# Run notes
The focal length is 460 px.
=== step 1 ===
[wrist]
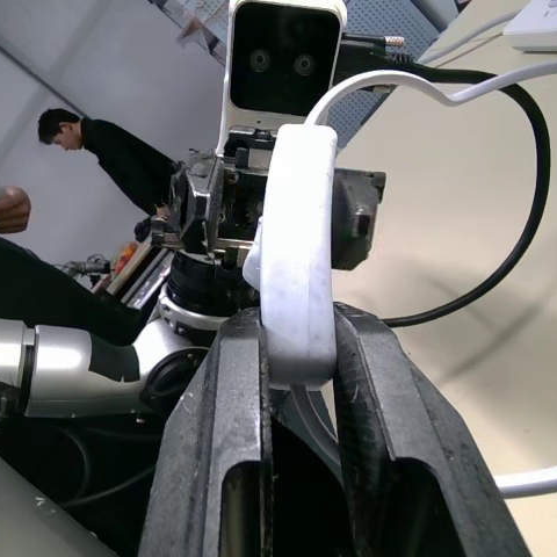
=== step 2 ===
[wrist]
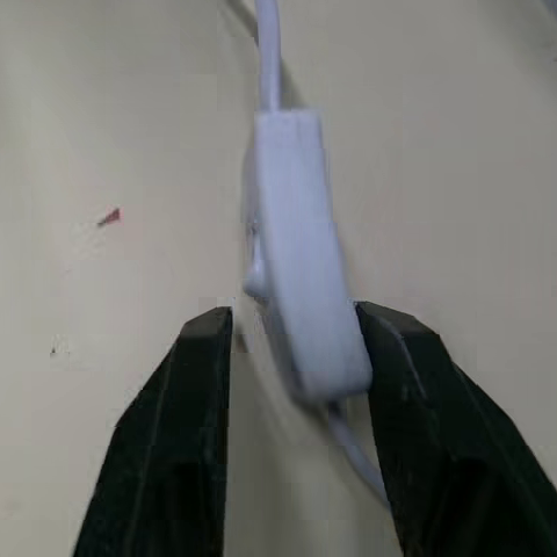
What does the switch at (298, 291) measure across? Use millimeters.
18 mm
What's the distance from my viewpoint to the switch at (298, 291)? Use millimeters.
81 mm
